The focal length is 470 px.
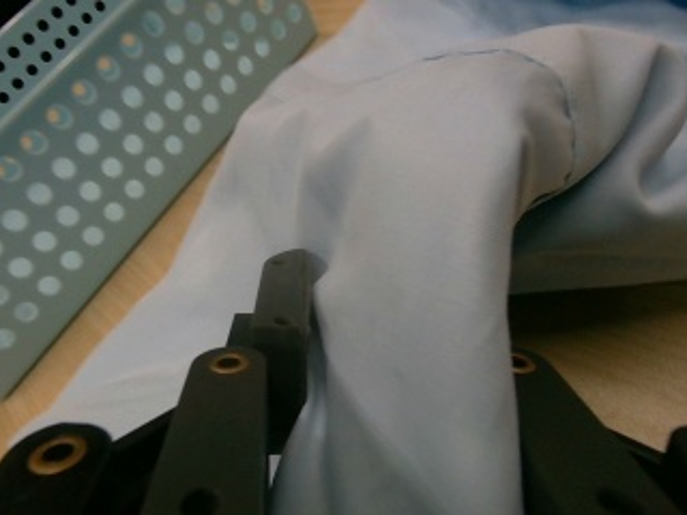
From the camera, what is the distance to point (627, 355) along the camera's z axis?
0.392 feet

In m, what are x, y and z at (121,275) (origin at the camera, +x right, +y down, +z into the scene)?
(-0.111, 0.009, 0.223)

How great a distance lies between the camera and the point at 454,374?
63mm

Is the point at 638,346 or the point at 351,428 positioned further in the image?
the point at 638,346

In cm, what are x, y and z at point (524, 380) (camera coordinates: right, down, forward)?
(2.7, 1.9, 7.3)

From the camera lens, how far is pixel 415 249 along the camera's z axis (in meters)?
0.072

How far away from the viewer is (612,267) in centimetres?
9.8

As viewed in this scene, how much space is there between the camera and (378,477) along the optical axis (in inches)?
2.71

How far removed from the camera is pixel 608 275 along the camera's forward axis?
10.0cm

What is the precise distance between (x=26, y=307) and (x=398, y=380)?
7.83 inches

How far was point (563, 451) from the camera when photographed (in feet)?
0.193

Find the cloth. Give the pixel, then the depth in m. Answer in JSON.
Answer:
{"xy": [426, 247], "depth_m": 0.071}

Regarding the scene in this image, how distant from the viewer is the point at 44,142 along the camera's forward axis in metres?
0.183

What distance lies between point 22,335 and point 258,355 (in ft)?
0.608

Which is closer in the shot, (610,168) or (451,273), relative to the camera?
(451,273)

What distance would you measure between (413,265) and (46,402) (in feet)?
0.646

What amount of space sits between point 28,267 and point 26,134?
0.190 ft

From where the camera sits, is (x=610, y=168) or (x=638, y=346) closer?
(x=610, y=168)
